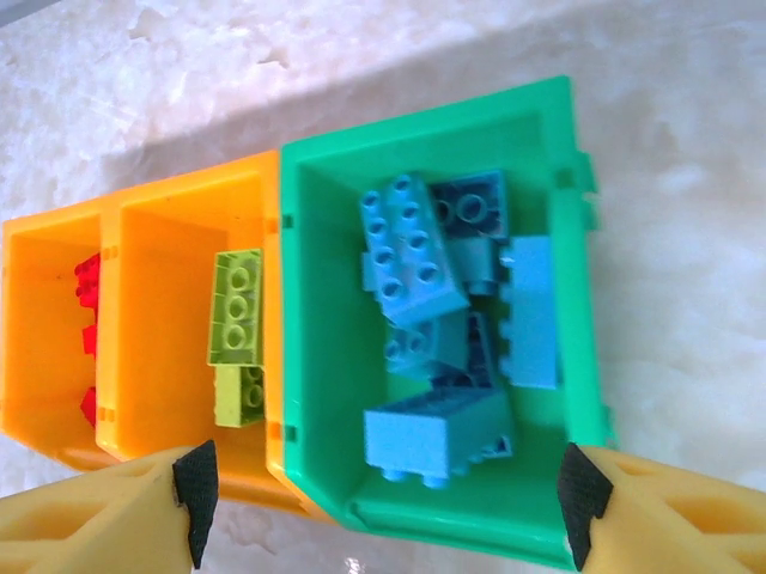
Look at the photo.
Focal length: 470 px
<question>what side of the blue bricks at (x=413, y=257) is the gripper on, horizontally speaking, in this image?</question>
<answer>left</answer>
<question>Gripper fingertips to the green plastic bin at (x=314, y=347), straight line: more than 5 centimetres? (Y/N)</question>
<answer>Y</answer>
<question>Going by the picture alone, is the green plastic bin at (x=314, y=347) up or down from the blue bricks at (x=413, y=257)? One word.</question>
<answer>down</answer>
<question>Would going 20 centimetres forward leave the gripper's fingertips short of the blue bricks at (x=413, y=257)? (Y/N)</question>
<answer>N</answer>
